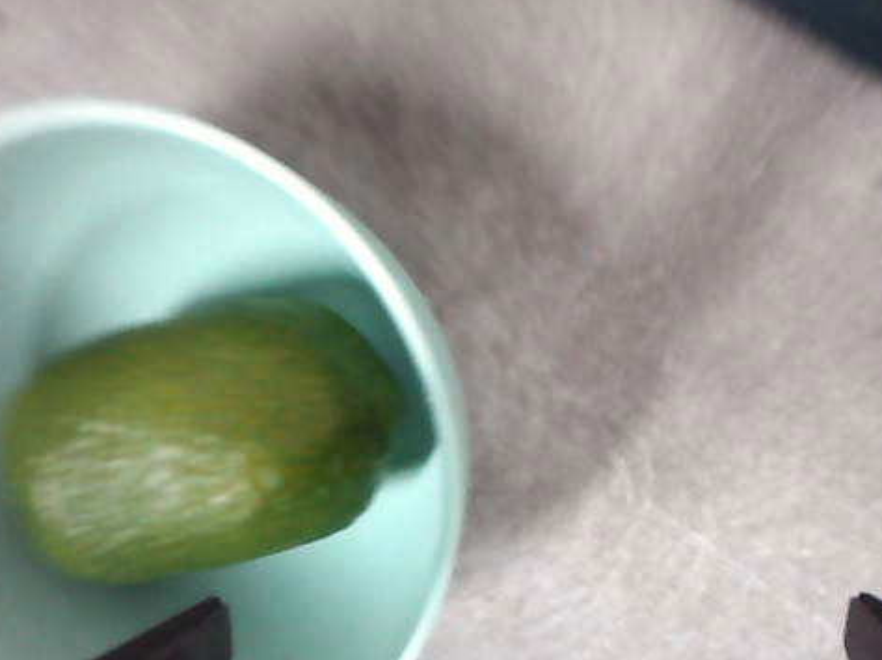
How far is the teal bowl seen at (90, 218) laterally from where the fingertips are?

Left: 0.090 m

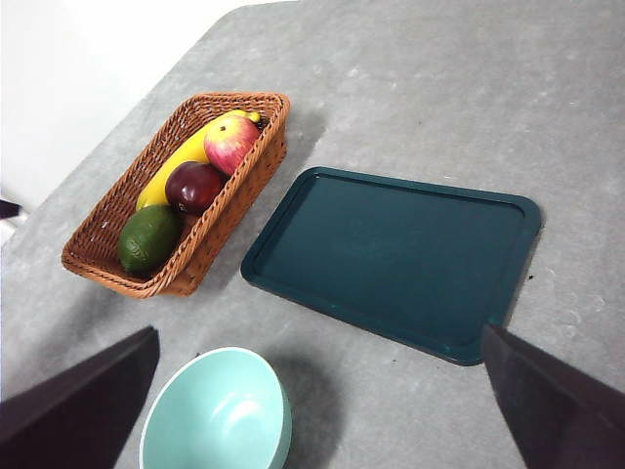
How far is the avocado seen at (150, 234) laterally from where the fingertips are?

Left: 0.188 m

